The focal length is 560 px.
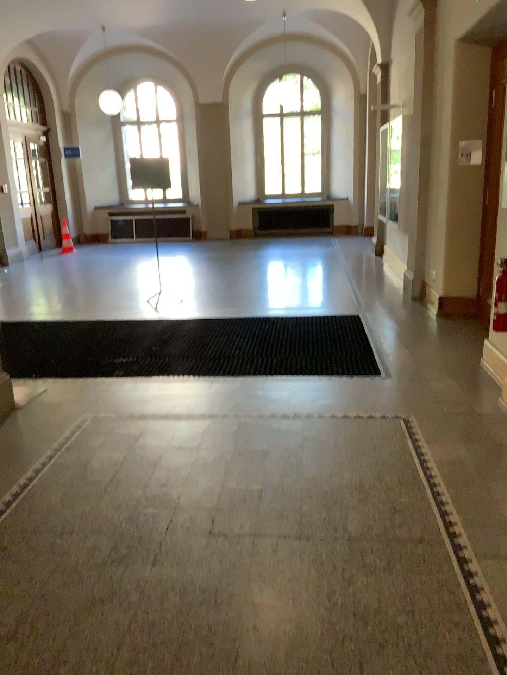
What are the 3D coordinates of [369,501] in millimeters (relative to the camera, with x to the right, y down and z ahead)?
(551, 804, 2652)

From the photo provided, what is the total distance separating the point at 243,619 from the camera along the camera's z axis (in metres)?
1.98

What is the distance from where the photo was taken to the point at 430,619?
1953 mm

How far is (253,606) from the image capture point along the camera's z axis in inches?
80.4

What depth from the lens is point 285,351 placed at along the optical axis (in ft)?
15.9

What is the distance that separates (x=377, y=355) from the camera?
466cm

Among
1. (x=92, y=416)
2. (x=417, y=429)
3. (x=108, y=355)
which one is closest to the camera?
(x=417, y=429)

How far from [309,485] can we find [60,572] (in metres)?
1.20

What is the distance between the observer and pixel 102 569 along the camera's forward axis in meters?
2.27

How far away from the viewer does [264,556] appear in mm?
2309

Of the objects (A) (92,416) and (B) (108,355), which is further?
(B) (108,355)

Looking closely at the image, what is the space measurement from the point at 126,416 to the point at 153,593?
1685 mm

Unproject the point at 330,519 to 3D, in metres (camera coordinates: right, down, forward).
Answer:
(0.35, 0.85, 2.53)

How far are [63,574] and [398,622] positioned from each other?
1.29m

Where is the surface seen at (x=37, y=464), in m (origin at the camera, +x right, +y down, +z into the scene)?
(-1.19, 0.74, 3.11)

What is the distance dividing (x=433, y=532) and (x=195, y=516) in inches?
41.3

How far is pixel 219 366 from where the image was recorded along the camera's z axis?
180 inches

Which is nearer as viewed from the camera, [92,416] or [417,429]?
[417,429]

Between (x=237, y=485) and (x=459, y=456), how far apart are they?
1.20 meters

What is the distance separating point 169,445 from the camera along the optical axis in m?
3.28

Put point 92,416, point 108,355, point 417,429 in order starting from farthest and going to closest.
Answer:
point 108,355
point 92,416
point 417,429

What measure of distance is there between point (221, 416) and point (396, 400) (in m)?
1.17
